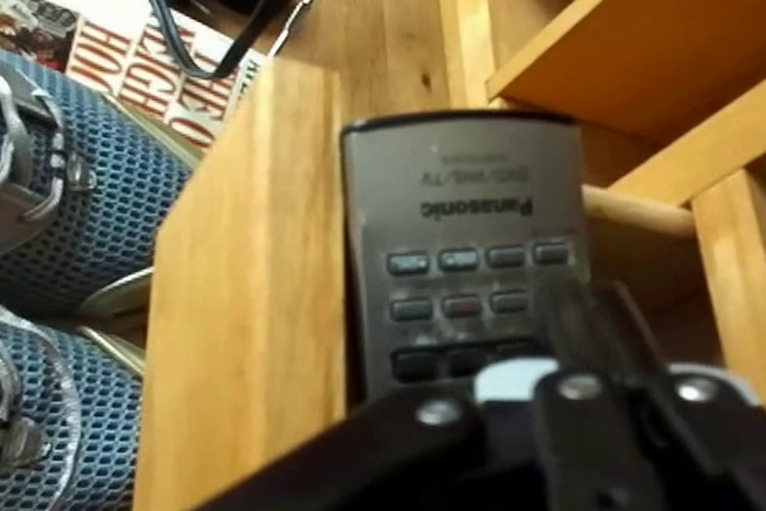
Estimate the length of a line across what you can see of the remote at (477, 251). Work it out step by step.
Real size ~ 4.1 cm
Endpoints: (347, 259), (589, 246)
Apparent size = sqrt((589 - 347)**2 + (259 - 246)**2) = 242 px
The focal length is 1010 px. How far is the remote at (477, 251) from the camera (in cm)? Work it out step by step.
Depth = focal length * real size / apparent size = 1010 * 4.1 / 242 = 17.1 cm
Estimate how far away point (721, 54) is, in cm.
32.9
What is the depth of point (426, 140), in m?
0.174
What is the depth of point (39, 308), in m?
0.348
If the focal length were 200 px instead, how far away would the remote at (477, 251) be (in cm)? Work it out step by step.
Depth = focal length * real size / apparent size = 200 * 4.1 / 242 = 3.4 cm
